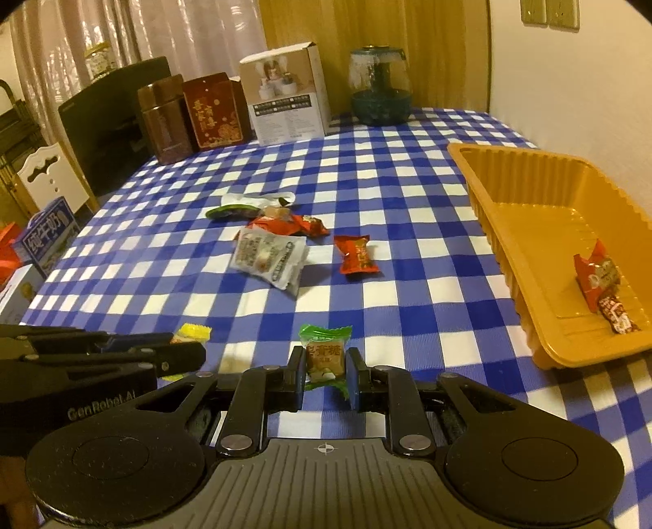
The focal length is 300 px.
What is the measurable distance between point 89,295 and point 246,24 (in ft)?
4.642

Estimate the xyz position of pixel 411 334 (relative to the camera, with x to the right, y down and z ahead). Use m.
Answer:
(0.063, 0.038, 0.212)

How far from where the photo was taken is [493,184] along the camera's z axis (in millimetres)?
299

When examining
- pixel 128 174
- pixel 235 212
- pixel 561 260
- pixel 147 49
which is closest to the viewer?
pixel 561 260

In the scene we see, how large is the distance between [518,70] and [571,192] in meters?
0.345

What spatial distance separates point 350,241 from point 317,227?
0.049 m

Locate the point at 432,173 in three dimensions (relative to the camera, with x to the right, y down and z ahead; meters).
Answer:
(0.148, -0.146, 0.377)

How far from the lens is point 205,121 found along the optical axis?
53.8cm

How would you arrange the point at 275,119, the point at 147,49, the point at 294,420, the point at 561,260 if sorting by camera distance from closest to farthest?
1. the point at 294,420
2. the point at 561,260
3. the point at 275,119
4. the point at 147,49

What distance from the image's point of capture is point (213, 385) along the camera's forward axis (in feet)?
0.272

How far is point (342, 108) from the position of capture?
2.008 feet

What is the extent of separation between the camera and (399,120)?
527 mm

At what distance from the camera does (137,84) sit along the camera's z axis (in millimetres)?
625

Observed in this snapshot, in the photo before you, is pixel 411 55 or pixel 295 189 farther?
pixel 411 55

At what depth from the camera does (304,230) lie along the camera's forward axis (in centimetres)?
29.9

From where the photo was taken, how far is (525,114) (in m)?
0.437

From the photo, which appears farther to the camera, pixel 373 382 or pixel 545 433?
pixel 373 382

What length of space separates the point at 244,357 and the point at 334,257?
124 millimetres

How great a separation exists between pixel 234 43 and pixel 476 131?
128.2 centimetres

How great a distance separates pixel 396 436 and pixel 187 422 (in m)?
0.048

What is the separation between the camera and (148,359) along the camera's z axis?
0.121 meters

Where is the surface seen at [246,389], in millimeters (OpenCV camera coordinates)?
(-21, 30, 79)

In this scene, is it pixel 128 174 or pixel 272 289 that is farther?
pixel 128 174
